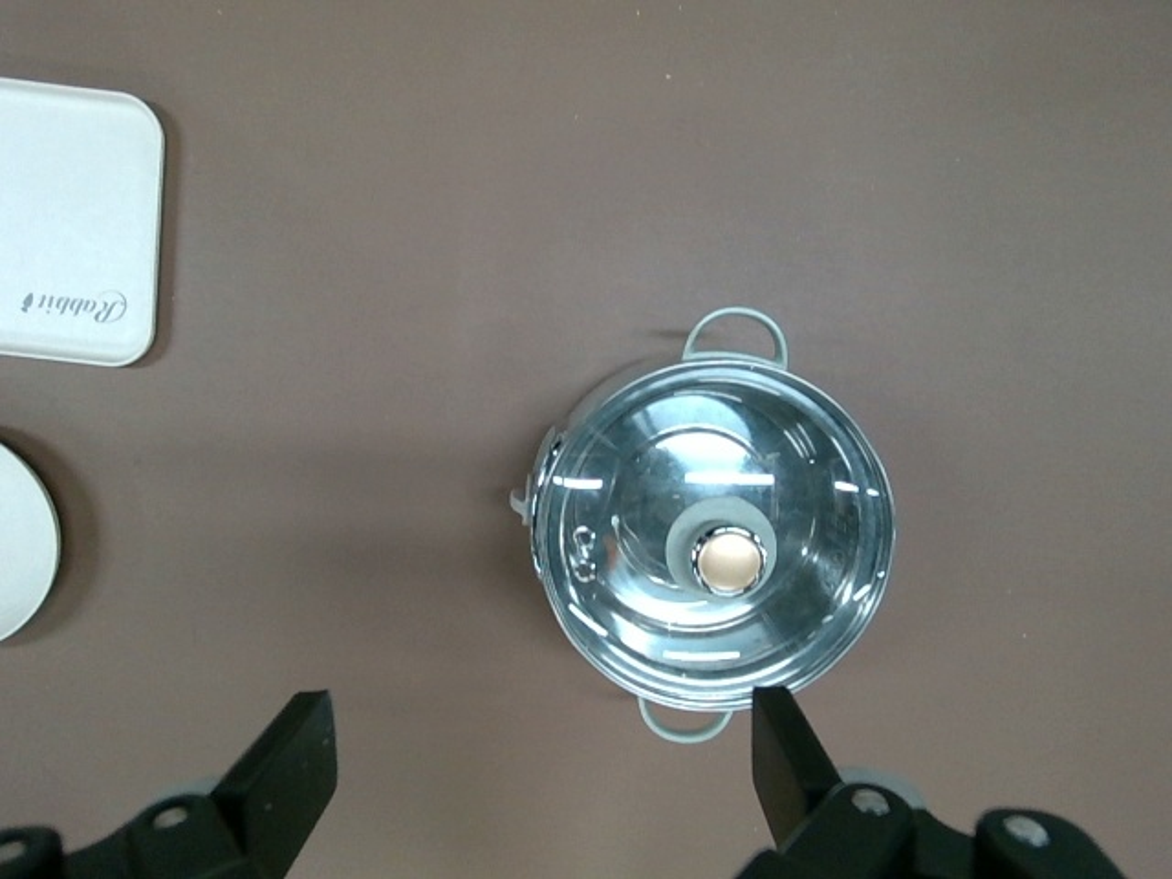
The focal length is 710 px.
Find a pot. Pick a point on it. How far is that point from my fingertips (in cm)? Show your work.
Where the fingertips would meet: at (543, 700), depth ≈ 16.4 cm
Pot: at (705, 508), depth ≈ 45.8 cm
Forward = object depth − fingertip depth = 45.8 − 16.4 = 29.4 cm
Right of the fingertips ≈ 8.5 cm
Down from the fingertips ≈ -1.7 cm
Distance = √(forward² + right² + down²) = √(29.4² + 8.5² + (-1.7)²) = 30.7 cm
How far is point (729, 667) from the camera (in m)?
0.524
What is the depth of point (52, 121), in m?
0.572
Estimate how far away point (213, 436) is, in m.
0.603
